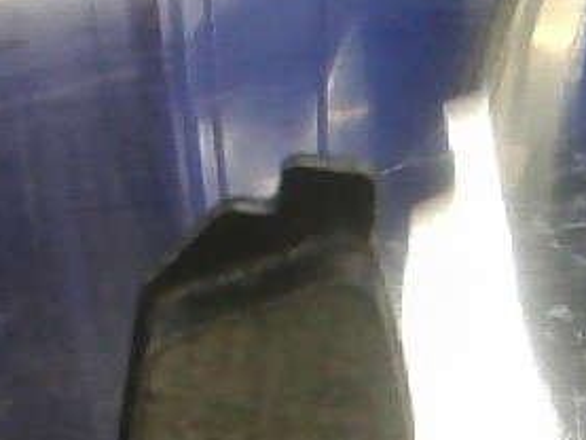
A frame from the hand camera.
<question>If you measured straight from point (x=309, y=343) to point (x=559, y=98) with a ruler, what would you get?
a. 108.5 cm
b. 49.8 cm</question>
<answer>b</answer>
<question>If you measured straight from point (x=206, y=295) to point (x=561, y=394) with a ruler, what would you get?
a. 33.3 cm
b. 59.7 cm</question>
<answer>a</answer>
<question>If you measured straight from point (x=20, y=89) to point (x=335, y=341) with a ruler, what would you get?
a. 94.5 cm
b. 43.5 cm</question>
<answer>b</answer>
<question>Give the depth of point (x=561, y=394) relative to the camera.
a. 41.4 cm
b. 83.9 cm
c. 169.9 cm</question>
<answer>a</answer>
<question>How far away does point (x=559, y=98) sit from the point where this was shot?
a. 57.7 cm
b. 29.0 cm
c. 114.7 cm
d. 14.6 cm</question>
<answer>a</answer>
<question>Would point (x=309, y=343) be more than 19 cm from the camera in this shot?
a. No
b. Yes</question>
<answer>a</answer>
